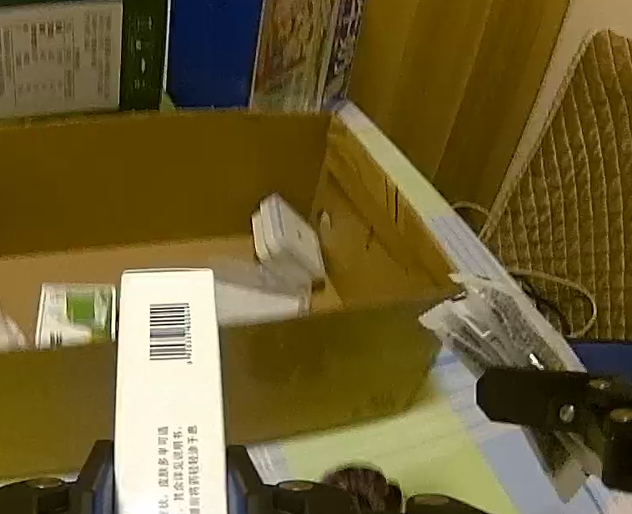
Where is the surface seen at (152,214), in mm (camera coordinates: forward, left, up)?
(509, 135, 37)

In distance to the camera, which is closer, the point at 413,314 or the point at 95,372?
the point at 95,372

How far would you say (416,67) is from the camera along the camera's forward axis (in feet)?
3.014

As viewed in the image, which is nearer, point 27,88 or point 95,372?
point 95,372

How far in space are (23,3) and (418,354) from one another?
0.368m

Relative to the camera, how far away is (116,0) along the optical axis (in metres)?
0.421

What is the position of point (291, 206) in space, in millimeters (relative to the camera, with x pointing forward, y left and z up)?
(560, 22, 45)

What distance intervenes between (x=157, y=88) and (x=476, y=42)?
0.643m

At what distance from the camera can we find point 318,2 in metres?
0.610

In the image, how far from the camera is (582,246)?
0.983 meters

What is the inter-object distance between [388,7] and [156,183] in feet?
1.635

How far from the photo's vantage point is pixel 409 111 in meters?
0.971

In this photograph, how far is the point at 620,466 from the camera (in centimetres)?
14.3

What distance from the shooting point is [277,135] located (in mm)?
506

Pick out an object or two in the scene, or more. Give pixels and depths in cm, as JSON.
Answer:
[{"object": "open cardboard box", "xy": [57, 411], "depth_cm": 30.6}, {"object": "small green-labelled pack", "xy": [78, 315], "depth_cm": 41.5}, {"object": "long white carton", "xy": [166, 395], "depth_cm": 14.4}]

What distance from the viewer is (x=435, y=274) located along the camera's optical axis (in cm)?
40.5

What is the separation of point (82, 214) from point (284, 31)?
0.839 ft

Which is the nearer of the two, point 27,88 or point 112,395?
point 112,395
